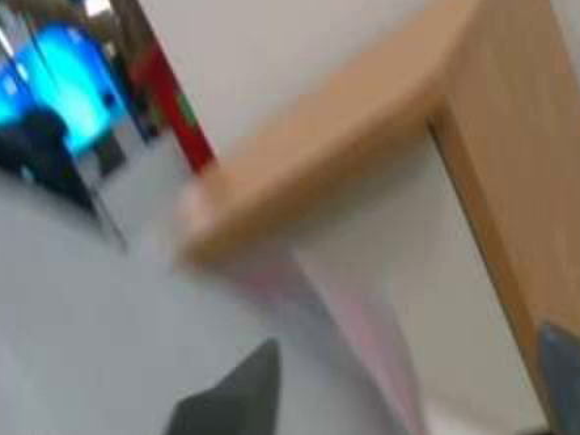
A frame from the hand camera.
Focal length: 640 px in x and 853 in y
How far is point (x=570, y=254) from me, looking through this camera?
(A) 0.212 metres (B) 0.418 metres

B

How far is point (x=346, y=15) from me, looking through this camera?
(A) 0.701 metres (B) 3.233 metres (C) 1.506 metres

A

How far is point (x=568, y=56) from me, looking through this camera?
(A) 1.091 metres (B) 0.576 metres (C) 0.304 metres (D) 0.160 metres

B

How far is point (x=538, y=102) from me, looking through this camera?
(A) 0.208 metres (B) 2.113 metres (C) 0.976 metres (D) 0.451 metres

D

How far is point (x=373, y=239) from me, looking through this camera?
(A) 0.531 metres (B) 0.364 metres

B

